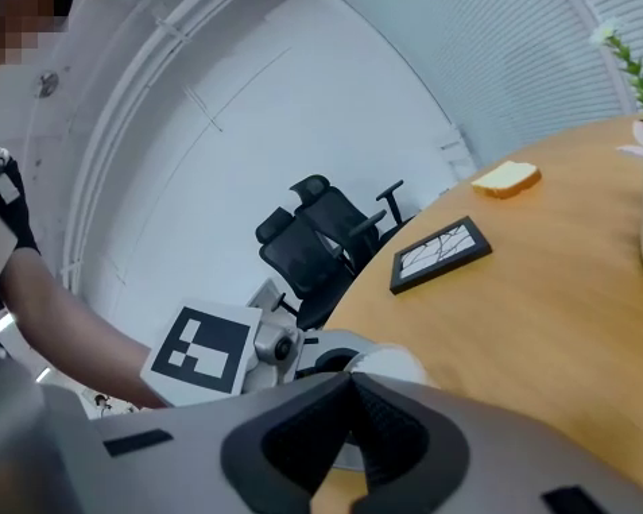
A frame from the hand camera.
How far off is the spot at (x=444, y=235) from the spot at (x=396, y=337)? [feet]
Looks like 0.7 ft.
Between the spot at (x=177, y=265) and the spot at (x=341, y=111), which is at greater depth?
It's the spot at (x=177, y=265).
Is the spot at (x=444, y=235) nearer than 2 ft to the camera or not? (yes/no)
yes
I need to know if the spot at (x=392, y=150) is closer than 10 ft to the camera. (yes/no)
yes
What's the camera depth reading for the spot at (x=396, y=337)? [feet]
I'd say 0.7 ft.
